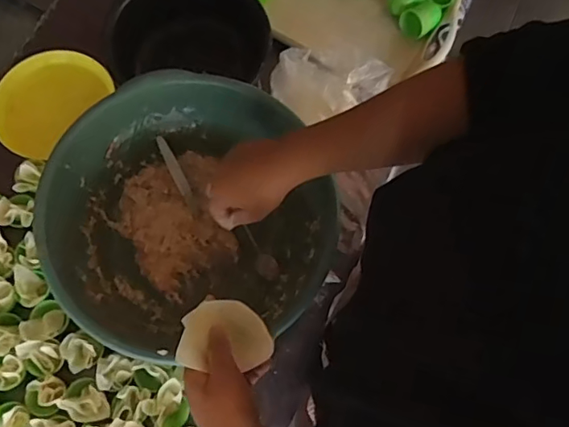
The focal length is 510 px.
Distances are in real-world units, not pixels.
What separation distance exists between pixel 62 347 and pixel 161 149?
0.287m

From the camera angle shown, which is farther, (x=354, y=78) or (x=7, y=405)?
(x=354, y=78)

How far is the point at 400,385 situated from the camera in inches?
21.58

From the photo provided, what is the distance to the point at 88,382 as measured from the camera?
63.9cm

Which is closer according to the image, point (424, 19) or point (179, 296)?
point (179, 296)

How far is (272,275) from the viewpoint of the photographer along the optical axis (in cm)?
71.8

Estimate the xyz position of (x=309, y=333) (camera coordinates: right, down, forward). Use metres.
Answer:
(0.034, 0.164, 0.704)

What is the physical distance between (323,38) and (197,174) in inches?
12.11

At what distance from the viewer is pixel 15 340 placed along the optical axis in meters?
0.631

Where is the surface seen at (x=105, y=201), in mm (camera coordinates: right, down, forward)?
(-244, -17, 696)

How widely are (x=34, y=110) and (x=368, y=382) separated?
24.48 inches

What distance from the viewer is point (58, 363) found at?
640 millimetres

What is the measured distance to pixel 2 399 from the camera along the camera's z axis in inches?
24.89

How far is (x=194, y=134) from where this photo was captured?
728 millimetres

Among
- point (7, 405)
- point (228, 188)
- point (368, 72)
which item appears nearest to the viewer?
point (228, 188)

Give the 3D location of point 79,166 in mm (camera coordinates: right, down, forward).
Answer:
(-256, -59, 634)

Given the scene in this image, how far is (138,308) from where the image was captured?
672 mm

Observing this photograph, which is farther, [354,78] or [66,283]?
[354,78]

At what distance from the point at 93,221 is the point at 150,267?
98 millimetres

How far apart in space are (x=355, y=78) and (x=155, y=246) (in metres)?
0.363

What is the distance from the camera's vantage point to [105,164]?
0.677 metres

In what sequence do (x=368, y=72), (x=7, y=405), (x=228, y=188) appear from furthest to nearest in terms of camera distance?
(x=368, y=72), (x=7, y=405), (x=228, y=188)

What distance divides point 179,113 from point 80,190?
161mm
